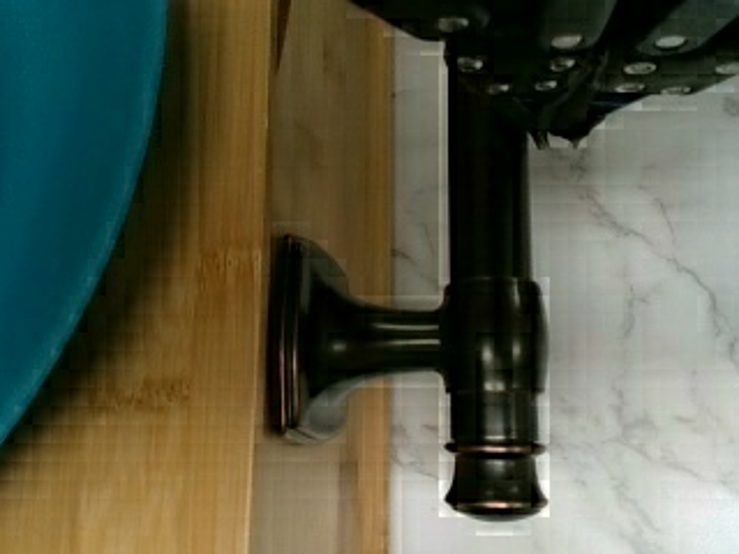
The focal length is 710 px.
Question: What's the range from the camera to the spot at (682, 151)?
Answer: 23cm

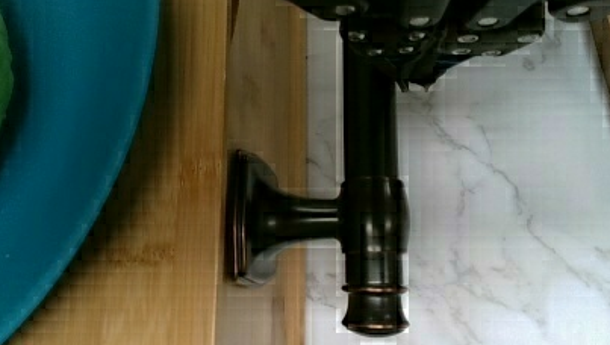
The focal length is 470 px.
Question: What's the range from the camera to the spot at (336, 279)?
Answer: 24cm

